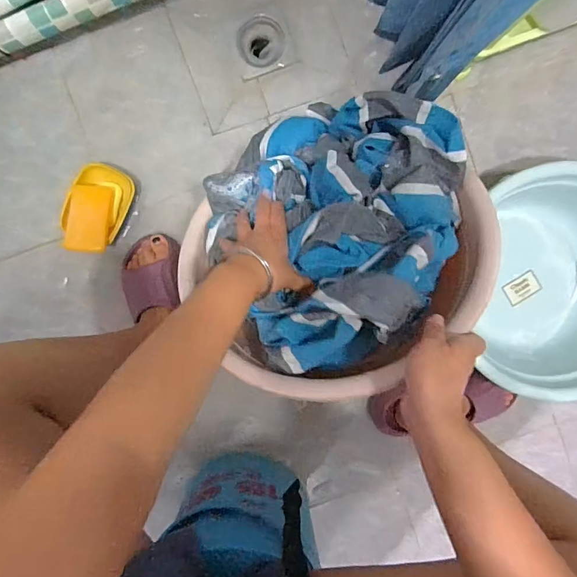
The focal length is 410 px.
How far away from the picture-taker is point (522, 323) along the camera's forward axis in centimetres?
72.6

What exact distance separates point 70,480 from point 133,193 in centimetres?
53.3

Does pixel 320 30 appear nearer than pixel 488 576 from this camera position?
No

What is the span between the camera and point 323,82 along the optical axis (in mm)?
686

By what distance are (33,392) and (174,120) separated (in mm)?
506

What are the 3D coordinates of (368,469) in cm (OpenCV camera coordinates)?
(14.2, 32.0, 75.3)

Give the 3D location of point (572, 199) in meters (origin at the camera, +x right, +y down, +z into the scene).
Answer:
(0.466, -0.147, 0.684)

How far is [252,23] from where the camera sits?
2.222ft

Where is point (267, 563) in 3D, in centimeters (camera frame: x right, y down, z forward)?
(-2.4, 30.0, 46.2)

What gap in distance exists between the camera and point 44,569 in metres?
0.206

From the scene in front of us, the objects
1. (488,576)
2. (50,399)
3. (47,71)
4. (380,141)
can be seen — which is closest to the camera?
(488,576)

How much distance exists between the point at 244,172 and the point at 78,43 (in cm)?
37.4

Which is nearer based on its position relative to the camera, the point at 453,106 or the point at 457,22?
the point at 457,22

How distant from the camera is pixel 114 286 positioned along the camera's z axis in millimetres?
715

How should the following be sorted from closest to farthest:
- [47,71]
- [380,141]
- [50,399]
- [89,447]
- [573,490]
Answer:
[89,447], [50,399], [380,141], [47,71], [573,490]

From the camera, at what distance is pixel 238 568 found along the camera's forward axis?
451mm

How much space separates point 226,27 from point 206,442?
70.4cm

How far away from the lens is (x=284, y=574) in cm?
44.9

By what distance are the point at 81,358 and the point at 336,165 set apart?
1.159ft

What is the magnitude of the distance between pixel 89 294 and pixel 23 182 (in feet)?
0.674

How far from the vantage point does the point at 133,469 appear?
0.255 meters

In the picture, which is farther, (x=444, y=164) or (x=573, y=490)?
(x=573, y=490)

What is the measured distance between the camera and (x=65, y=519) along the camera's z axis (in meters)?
0.223
